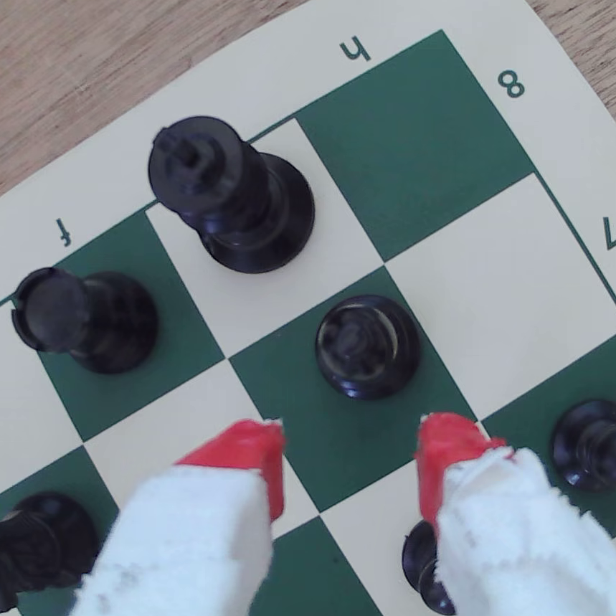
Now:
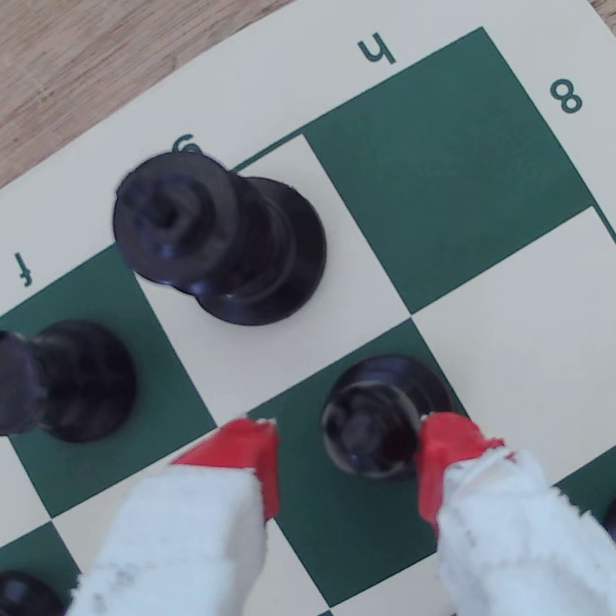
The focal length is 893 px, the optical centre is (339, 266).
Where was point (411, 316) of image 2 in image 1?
[384, 264]
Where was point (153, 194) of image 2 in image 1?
[182, 141]
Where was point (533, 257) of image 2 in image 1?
[485, 215]
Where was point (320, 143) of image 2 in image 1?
[309, 125]
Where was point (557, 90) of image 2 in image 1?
[504, 79]
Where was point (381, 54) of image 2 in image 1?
[358, 53]
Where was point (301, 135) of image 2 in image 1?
[294, 119]
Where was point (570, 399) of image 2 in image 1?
[518, 332]
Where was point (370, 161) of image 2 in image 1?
[350, 139]
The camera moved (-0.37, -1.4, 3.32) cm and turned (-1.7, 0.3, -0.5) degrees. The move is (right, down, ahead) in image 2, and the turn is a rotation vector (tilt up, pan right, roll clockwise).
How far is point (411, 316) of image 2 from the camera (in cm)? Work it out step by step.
Same point in image 1: (384, 264)
Lens distortion: small
With the camera's turn undone = (384, 264) rotated by (1.7, -0.3, 0.5) degrees = (379, 238)
Parallax in y = 238 - 316 = -78 px
Pixels from centre = 238 - 266 = -28 px
Depth = (focal length * move down - pixels from centre * move ahead) / parallax = (893 * (-1.4) - (-28) * 3.32) / (-78) = (-1250.2 - (-92.96)) / (-78) = -1157.24 / (-78) = 14.8 cm
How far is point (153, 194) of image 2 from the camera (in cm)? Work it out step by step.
Same point in image 1: (182, 141)
Lens distortion: small
With the camera's turn undone = (182, 141) rotated by (1.7, -0.3, 0.5) degrees = (178, 112)
Parallax in y = 112 - 194 = -82 px
Pixels from centre = 112 - 266 = -154 px
Depth = (focal length * move down - pixels from centre * move ahead) / parallax = (893 * (-1.4) - (-154) * 3.32) / (-82) = (-1250.2 - (-511.28)) / (-82) = -738.92 / (-82) = 9.0 cm
